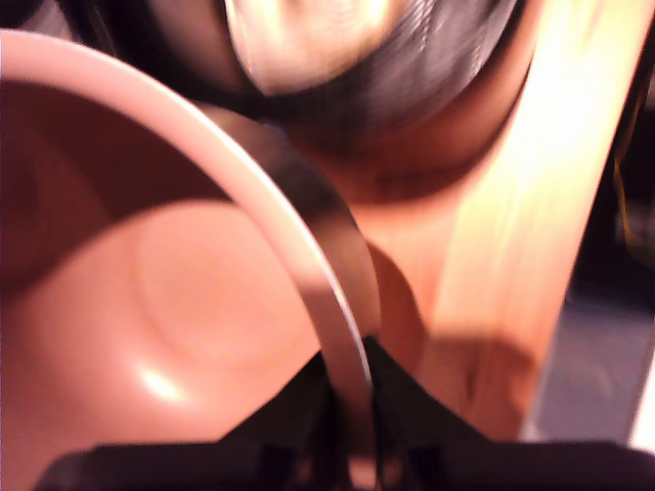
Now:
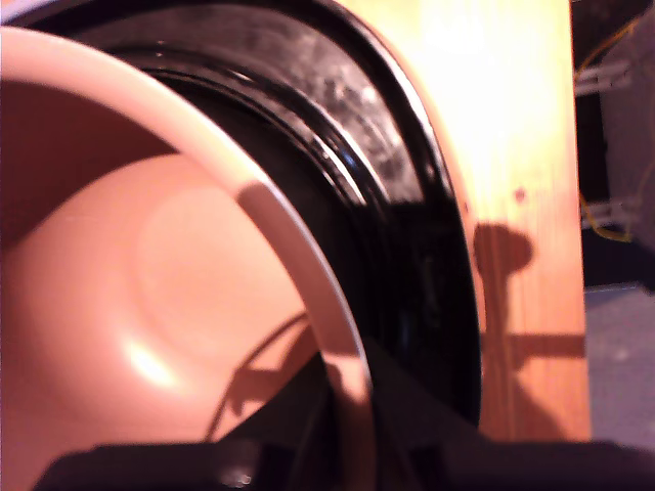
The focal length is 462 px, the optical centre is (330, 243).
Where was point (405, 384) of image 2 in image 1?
on the gripper
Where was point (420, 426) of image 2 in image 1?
on the gripper
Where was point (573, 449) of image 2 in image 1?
on the gripper
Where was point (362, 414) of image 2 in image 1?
on the gripper
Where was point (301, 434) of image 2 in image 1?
on the gripper
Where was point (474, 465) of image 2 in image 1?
on the gripper
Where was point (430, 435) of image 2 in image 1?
on the gripper
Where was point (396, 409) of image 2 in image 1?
on the gripper
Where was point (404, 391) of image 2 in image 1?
on the gripper
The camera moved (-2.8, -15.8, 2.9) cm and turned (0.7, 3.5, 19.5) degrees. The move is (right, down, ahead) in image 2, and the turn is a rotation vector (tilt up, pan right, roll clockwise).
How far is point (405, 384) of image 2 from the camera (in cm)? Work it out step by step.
Same point in image 1: it moves with the camera, so can't triangulate
Estimated depth ≈ 10.0 cm
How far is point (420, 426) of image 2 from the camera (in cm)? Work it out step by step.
Same point in image 1: it moves with the camera, so can't triangulate
Estimated depth ≈ 8.3 cm
